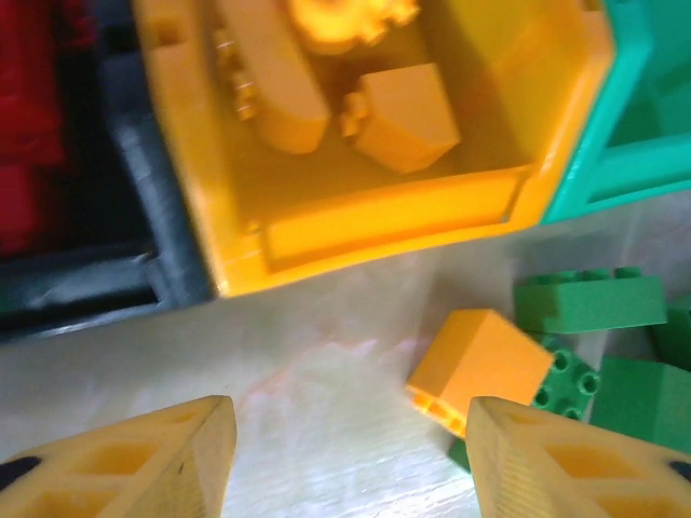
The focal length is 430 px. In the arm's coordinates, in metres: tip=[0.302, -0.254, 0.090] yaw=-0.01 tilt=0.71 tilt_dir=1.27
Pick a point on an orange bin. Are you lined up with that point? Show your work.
Orange bin: at (282, 218)
Where the gripper would land if it went straight down: (304, 364)
Gap right in the picture ≈ -0.014 m
Gap up in the picture ≈ 0.046 m
Picture right, in the arm's axes = (cos(yaw), sin(yaw)) = (cos(-0.01), sin(-0.01)) = (1.000, -0.010)
Picture up, in the arm's axes = (-sin(yaw), cos(yaw)) = (0.010, 1.000)
Move = gap right × picture right + gap up × picture up = -0.014 × (1.000, -0.010) + 0.046 × (0.010, 1.000) = (-0.014, 0.046) m
Goal = tip + move = (0.302, -0.254) + (-0.014, 0.046) = (0.288, -0.208) m
Distance to move = √((-0.014)² + 0.046²) = 0.048 m
Lined up (within 0.02 m)? 0.048 ≥ 0.02, so no
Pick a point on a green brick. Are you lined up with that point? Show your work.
Green brick: at (563, 302)
Where the gripper would land if it went straight down: (304, 364)
Gap right in the picture ≈ 0.094 m
Gap up in the picture ≈ 0.025 m
Picture right, in the arm's axes = (cos(yaw), sin(yaw)) = (cos(-0.01), sin(-0.01)) = (1.000, -0.010)
Picture up, in the arm's axes = (-sin(yaw), cos(yaw)) = (0.010, 1.000)
Move = gap right × picture right + gap up × picture up = 0.094 × (1.000, -0.010) + 0.025 × (0.010, 1.000) = (0.094, 0.024) m
Goal = tip + move = (0.302, -0.254) + (0.094, 0.024) = (0.396, -0.230) m
Distance to move = √(0.094² + 0.024²) = 0.097 m
Lined up (within 0.02 m)? 0.097 ≥ 0.02, so no
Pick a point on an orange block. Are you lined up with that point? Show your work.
Orange block: at (481, 355)
Where the gripper would land if it went straight down: (304, 364)
Gap right in the picture ≈ 0.059 m
Gap up in the picture ≈ 0.006 m
Picture right, in the arm's axes = (cos(yaw), sin(yaw)) = (cos(-0.01), sin(-0.01)) = (1.000, -0.010)
Picture up, in the arm's axes = (-sin(yaw), cos(yaw)) = (0.010, 1.000)
Move = gap right × picture right + gap up × picture up = 0.059 × (1.000, -0.010) + 0.006 × (0.010, 1.000) = (0.059, 0.005) m
Goal = tip + move = (0.302, -0.254) + (0.059, 0.005) = (0.361, -0.249) m
Distance to move = √(0.059² + 0.005²) = 0.059 m
Lined up (within 0.02 m)? 0.059 ≥ 0.02, so no
